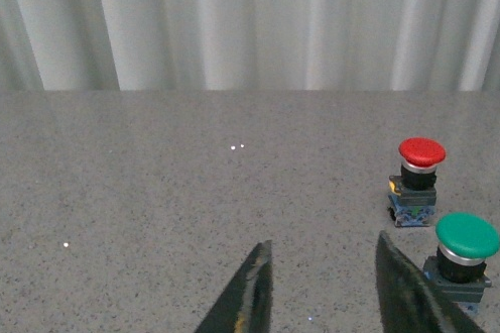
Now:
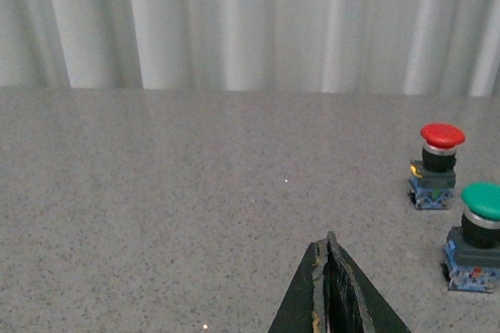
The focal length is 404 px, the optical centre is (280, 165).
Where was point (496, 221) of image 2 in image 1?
[472, 258]
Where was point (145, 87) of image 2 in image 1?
[122, 88]
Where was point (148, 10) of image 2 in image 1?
[120, 9]
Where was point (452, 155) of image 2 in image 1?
[432, 173]
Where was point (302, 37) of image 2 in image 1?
[284, 34]
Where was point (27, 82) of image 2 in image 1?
out of view
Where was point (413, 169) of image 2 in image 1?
[392, 185]
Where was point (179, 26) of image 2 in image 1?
[154, 24]
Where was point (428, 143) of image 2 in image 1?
[407, 161]
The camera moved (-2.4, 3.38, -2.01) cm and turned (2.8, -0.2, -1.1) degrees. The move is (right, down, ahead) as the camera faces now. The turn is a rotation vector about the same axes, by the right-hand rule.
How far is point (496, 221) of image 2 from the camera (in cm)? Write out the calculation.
Same point in image 1: (472, 258)
Lens distortion: small
With the camera's turn undone = (472, 258) rotated by (-2.8, 0.2, 1.1) degrees = (474, 283)
Disparity in y = 283 - 221 = 62 px
Pixels from centre = 283 - 165 = 118 px
Depth = (focal length * move down - pixels from centre * move ahead) / disparity = (404 * 3.38 - 118 * (-2.01)) / 62 = (1365.52 - (-237.18)) / 62 = 1602.7 / 62 = 25.9 cm
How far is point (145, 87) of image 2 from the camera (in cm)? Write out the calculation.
Same point in image 1: (122, 88)
Lens distortion: small
With the camera's turn undone = (122, 88) rotated by (-2.8, 0.2, 1.1) degrees = (126, 105)
Disparity in x = 126 - 145 = -19 px
Pixels from centre = 126 - 280 = -154 px
Depth = (focal length * move right - pixels from centre * move ahead) / disparity = (404 * (-2.4) - (-154) * (-2.01)) / (-19) = (-969.6 - 309.54) / (-19) = -1279.14 / (-19) = 67.3 cm
